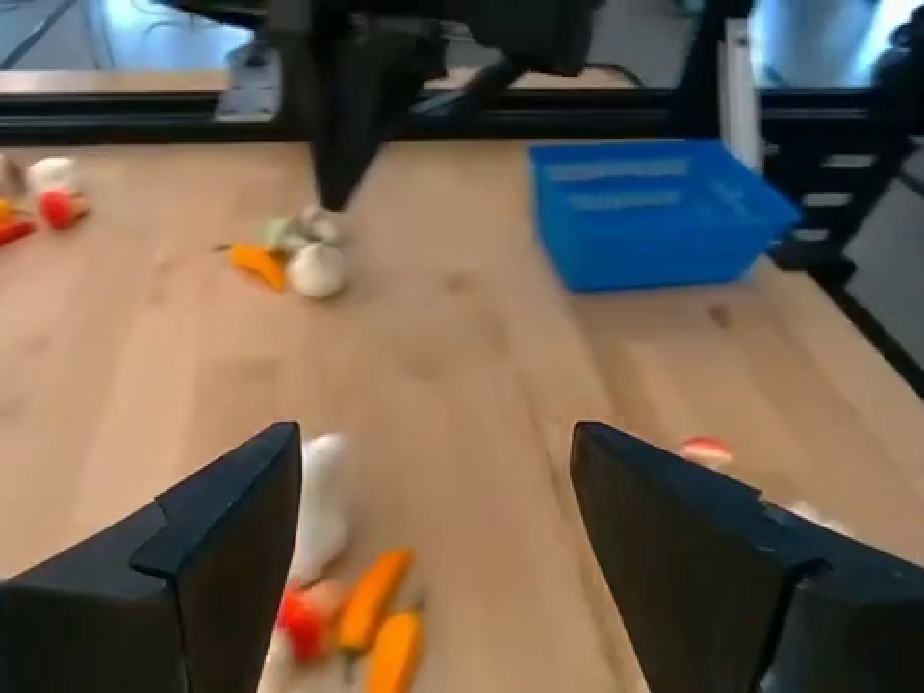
* **the white garlic at pixel (320,262) distance from viewpoint:** 40.6 cm.
* **the white garlic at pixel (320,262) lateral side:** Left.
